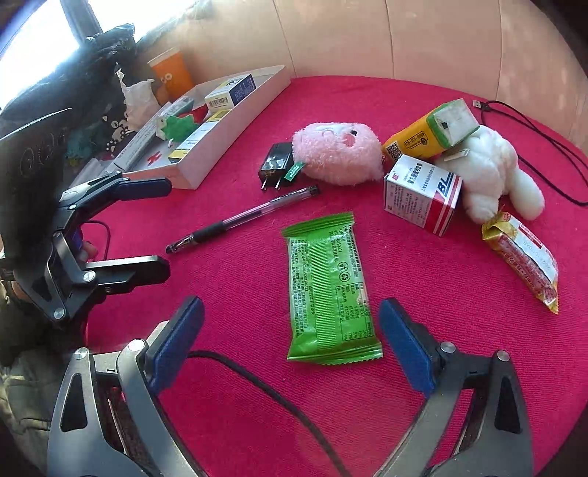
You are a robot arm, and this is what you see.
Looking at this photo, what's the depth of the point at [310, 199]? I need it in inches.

The estimated depth of the point at [310, 199] from the camera is 7.2 inches.

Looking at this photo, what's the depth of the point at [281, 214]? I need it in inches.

The estimated depth of the point at [281, 214] from the camera is 7.1 inches.

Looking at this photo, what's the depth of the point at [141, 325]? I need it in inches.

The estimated depth of the point at [141, 325] from the camera is 6.1 inches.

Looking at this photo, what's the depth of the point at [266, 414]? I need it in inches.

The estimated depth of the point at [266, 414] from the camera is 4.0 inches.

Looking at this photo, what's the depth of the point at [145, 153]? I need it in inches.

The estimated depth of the point at [145, 153] from the camera is 13.9 inches.

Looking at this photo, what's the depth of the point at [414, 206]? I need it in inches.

The estimated depth of the point at [414, 206] from the camera is 5.2 inches.

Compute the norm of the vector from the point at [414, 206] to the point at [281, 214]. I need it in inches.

Between the point at [414, 206] and the point at [281, 214], the distance is 4.0 inches.

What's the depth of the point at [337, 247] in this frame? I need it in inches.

From the viewpoint of this photo, the point at [337, 247] is 5.5 inches away.

